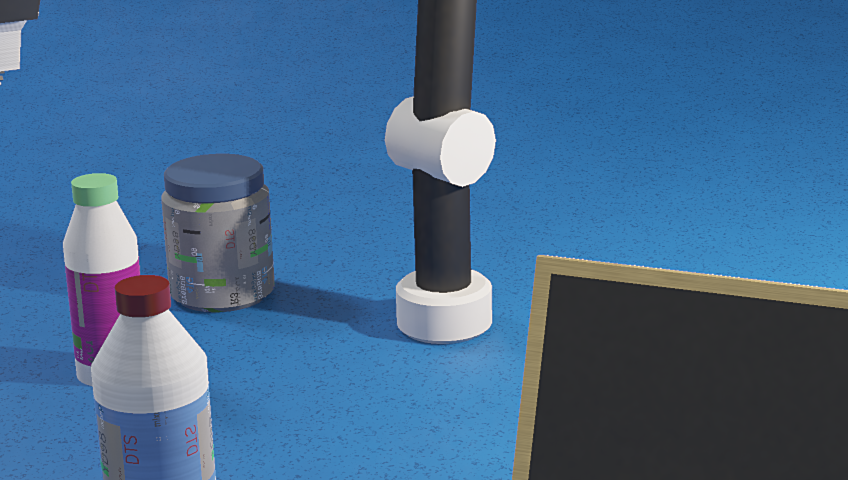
- The jar — how wide is it in reality? (in centimeters)
= 7.8
- From the image, estimate how long the jar really is. (in centimeters)
= 12.1
- Distance of the bottle @ (151, 391) from the lens? (in centimeters)
= 99.7
- What's the distance to the jar from the camera position? (in centimeters)
= 133.4
